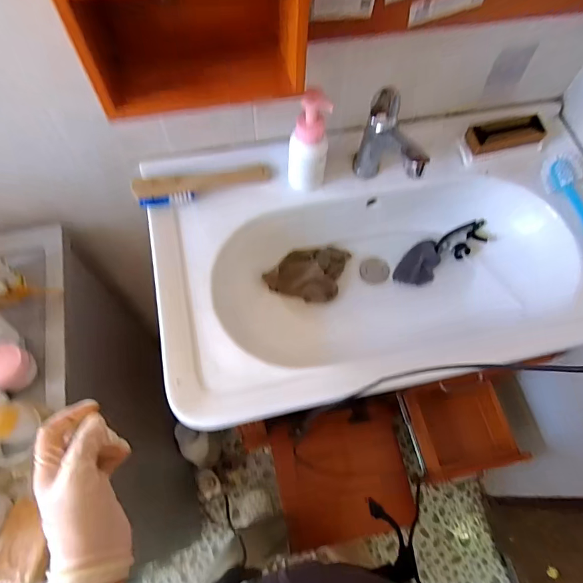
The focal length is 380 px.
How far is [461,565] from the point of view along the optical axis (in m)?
1.077

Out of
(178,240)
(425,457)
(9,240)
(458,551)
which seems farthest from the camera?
(458,551)

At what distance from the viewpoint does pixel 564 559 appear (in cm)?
105.2

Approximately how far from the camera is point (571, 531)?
1078 mm

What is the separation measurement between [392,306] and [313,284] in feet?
0.561

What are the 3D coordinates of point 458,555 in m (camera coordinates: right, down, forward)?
(0.529, 0.838, 1.091)

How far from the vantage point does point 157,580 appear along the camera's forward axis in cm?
105.5

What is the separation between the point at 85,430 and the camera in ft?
0.964

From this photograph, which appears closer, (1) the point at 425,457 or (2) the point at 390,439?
(1) the point at 425,457

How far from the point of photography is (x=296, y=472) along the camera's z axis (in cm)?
93.2

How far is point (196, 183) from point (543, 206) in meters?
0.608

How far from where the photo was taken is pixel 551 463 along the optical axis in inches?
35.12

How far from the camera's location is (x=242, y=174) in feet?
2.345

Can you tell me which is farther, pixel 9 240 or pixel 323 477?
pixel 323 477

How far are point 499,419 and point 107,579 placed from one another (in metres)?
0.887

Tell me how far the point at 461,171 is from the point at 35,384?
817 millimetres

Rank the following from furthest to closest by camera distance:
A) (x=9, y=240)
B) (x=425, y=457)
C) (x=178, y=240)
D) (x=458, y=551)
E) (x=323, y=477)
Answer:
(x=458, y=551)
(x=323, y=477)
(x=425, y=457)
(x=9, y=240)
(x=178, y=240)

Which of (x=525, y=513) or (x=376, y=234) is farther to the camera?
(x=525, y=513)

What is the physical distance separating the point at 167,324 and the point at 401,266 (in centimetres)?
46.6

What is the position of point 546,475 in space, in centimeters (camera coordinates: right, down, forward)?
(64.8, 47.1, 90.1)

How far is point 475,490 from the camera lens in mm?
1182

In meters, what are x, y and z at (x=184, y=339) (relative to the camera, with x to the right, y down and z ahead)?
(-0.162, 0.078, 0.579)

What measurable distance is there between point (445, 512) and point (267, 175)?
1.161 meters
